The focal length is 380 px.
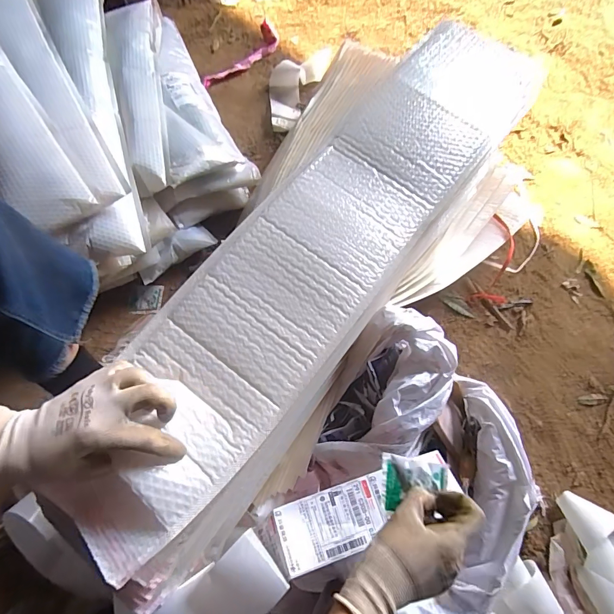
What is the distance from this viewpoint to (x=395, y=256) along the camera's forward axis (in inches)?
17.77

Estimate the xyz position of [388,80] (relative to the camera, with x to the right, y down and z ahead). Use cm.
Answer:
(11.3, -31.5, 53.2)

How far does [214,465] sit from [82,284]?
0.37 meters

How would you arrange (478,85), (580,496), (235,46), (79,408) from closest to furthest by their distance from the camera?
(79,408)
(478,85)
(580,496)
(235,46)

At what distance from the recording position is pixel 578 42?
962 mm

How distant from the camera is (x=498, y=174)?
29.71 inches

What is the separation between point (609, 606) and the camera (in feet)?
1.90

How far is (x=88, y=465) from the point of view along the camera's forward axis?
323 millimetres

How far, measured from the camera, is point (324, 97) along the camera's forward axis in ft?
2.42

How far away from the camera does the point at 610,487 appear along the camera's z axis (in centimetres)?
67.4

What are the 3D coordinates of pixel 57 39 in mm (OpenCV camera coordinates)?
(-486, -522, 746)

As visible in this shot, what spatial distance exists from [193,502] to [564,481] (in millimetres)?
659

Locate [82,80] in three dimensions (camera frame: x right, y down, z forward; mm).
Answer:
(-421, -425, 716)

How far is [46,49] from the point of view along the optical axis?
724 millimetres

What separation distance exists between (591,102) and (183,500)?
3.921 feet

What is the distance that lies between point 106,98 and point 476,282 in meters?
0.82

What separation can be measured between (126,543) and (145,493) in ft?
0.15

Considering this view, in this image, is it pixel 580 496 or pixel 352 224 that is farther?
pixel 580 496

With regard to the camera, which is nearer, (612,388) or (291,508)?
(291,508)

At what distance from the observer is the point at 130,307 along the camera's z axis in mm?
788

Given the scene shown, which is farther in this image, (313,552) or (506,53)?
(506,53)

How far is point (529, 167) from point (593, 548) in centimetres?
76.4

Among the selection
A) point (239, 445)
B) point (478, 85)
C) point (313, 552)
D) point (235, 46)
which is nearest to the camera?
point (239, 445)
